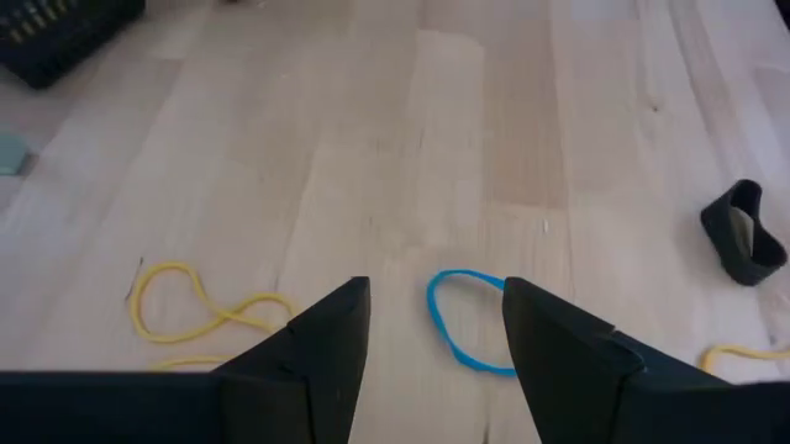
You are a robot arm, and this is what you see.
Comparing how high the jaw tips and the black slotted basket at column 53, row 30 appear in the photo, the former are lower.
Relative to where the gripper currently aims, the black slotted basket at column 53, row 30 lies 0.200 m left and 0.082 m up.
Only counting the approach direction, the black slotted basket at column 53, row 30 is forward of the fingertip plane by 0.143 m.
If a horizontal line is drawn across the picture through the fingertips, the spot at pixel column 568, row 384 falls below it.
